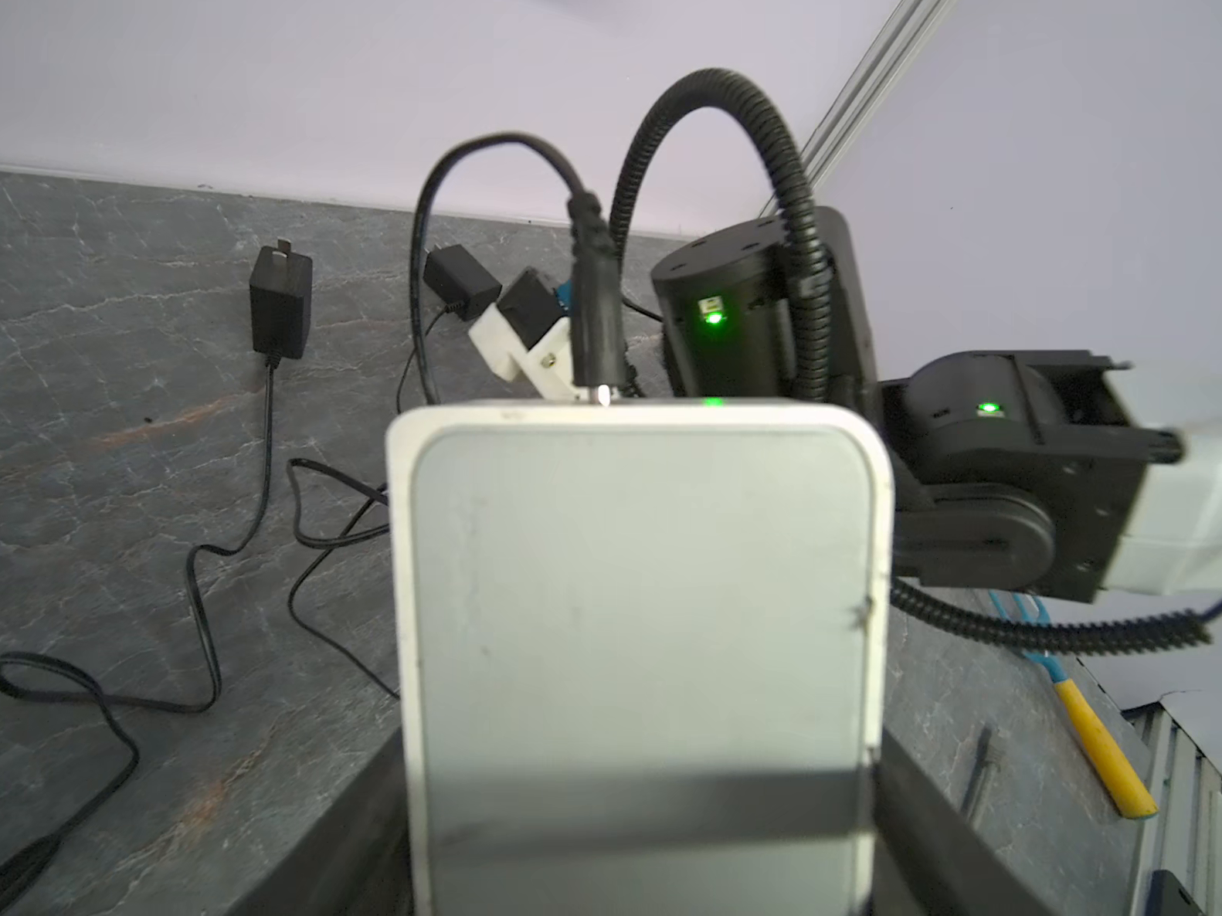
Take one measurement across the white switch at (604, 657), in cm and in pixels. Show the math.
Actual size ≈ 6.0 cm
Edge pixels: (398, 657), (886, 657)
Size in pixels = 886 - 398 = 488 px
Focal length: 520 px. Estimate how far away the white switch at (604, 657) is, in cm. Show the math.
Depth = focal length × actual size / size in pixels = 520 × 6.0 / 488 = 6.4 cm
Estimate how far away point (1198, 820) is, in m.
0.488
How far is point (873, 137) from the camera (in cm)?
68.7
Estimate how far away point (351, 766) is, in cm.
22.6
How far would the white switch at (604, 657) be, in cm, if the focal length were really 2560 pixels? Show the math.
Depth = focal length × actual size / size in pixels = 2560 × 6.0 / 488 = 31.5 cm
